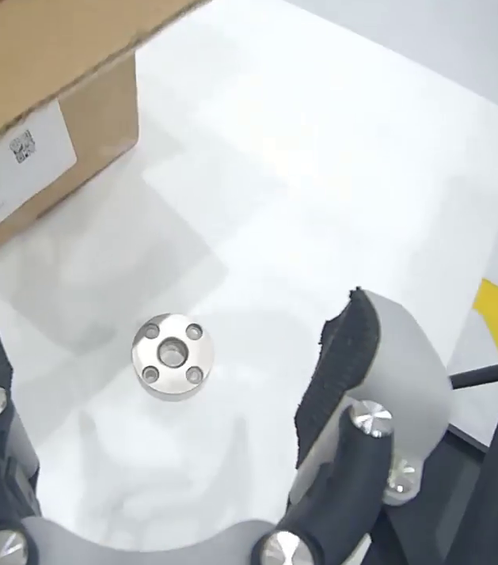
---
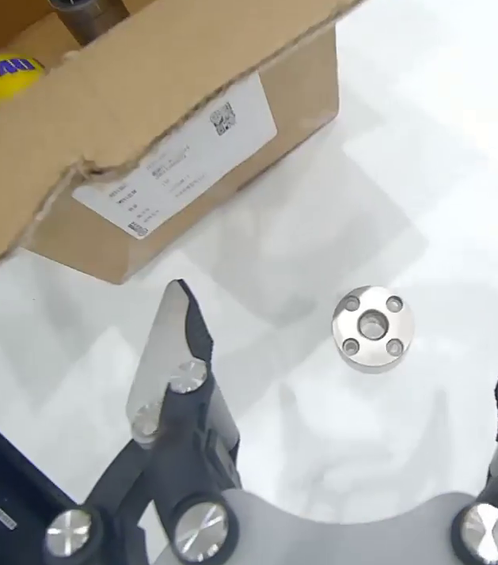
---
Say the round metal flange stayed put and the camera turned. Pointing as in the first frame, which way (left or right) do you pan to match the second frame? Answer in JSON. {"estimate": "left"}
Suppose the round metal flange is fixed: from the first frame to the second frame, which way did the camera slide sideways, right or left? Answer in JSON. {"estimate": "left"}
